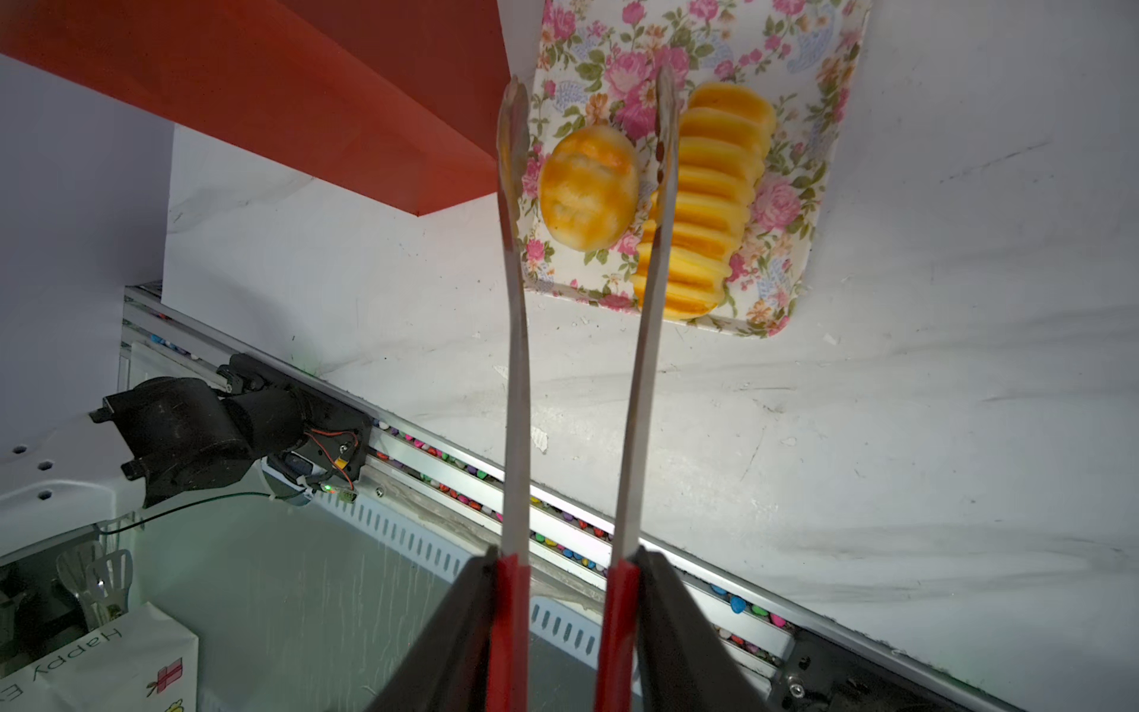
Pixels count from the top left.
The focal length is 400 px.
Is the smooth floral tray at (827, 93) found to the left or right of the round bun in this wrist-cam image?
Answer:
right
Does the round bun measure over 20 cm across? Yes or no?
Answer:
no
